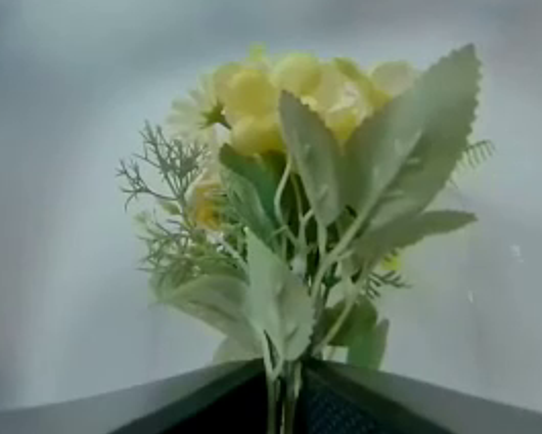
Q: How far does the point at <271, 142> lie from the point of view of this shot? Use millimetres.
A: 116 mm
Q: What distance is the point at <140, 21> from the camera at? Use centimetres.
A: 39.9 cm
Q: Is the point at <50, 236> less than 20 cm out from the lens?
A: no
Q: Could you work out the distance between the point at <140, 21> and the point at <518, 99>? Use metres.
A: 0.517 m
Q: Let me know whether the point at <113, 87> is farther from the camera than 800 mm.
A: no
